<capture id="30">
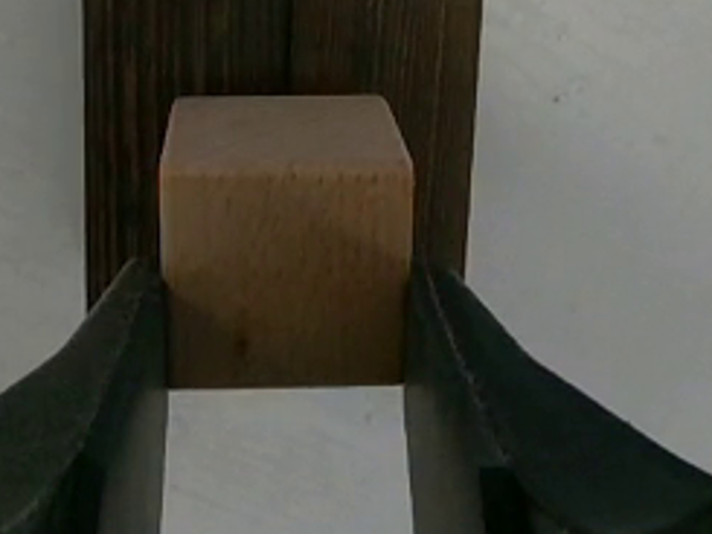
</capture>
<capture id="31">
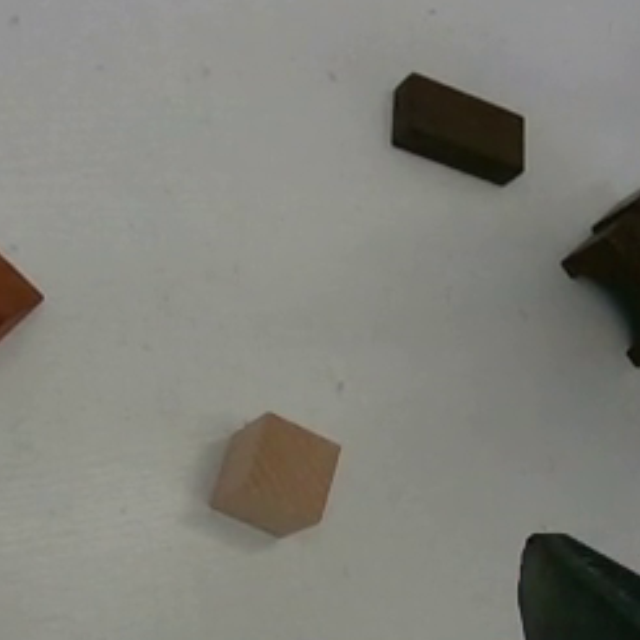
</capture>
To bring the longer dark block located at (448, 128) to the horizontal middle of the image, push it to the left.
